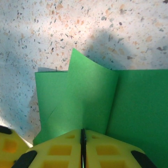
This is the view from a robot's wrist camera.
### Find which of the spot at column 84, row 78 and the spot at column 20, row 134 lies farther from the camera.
spot at column 20, row 134

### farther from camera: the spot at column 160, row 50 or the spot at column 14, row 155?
spot at column 14, row 155

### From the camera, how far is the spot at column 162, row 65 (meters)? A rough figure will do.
0.06

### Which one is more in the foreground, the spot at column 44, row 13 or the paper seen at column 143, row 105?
paper seen at column 143, row 105

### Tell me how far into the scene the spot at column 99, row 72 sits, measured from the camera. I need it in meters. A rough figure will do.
0.08

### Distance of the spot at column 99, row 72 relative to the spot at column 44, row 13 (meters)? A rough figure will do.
0.06

